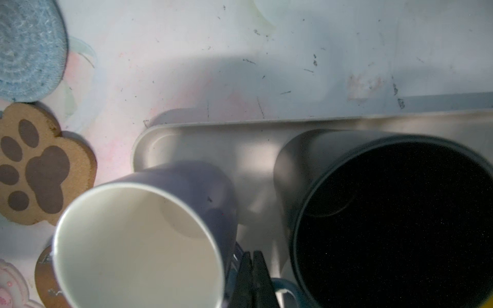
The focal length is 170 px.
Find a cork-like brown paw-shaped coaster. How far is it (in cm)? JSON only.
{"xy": [47, 163], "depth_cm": 17.2}
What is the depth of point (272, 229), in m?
0.172
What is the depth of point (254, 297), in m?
0.068
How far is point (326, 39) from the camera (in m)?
0.144
